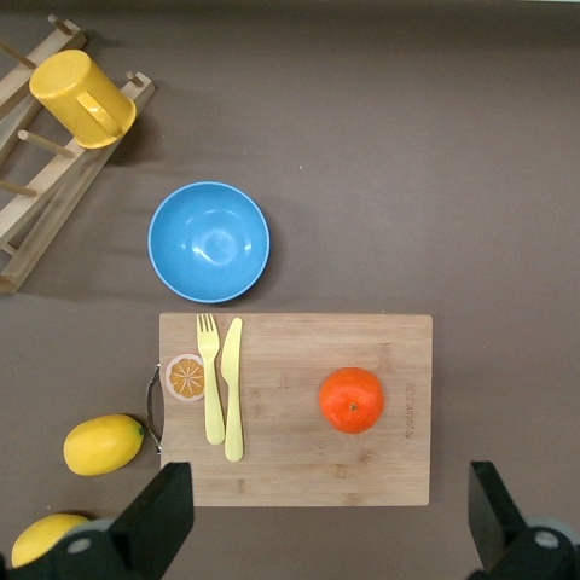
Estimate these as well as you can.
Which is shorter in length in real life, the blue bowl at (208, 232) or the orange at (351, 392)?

the orange

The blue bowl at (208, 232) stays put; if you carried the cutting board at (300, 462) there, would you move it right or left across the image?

left

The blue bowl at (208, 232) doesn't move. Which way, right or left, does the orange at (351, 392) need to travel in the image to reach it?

left

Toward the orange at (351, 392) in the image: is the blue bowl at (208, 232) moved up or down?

down

